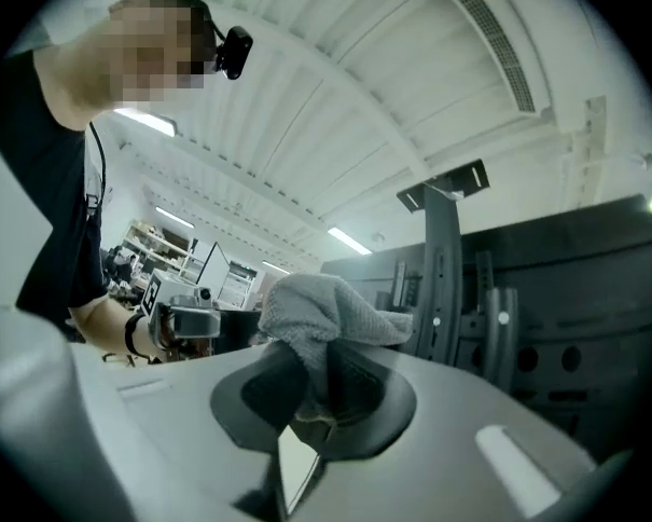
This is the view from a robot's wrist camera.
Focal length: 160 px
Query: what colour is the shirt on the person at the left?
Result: The shirt is black.
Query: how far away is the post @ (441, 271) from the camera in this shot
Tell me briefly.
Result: Around 27.5 cm.
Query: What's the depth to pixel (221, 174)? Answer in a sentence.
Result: It's 184.1 cm away.
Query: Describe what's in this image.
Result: A fisheye wrist view of a gripper by a crumpled cloth, with a person at the left, a dark upright post and panel at the right, and shelves in a bright room under a white ceiling.
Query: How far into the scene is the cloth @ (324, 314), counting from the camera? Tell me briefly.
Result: Approximately 9.5 cm.
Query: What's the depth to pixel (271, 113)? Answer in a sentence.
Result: It's about 116.6 cm away.
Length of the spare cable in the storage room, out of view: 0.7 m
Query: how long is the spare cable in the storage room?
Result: The spare cable is 0.7 m long.
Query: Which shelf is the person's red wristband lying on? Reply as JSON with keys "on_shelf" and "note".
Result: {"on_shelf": false, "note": "The wristband is black and is worn on the person's wrist, not lying on a shelf."}
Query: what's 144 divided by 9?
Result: It's 16.
